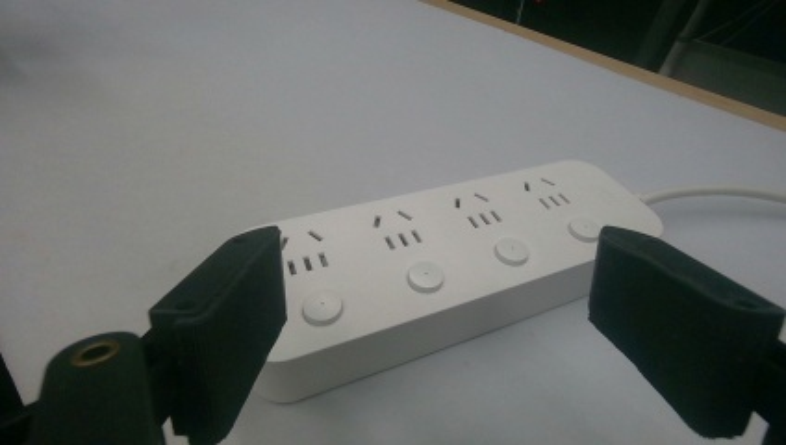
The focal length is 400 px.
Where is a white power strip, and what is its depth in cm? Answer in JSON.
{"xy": [418, 269], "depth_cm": 15.9}
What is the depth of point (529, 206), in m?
0.20
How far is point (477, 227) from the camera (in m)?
0.18
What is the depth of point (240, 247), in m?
0.09
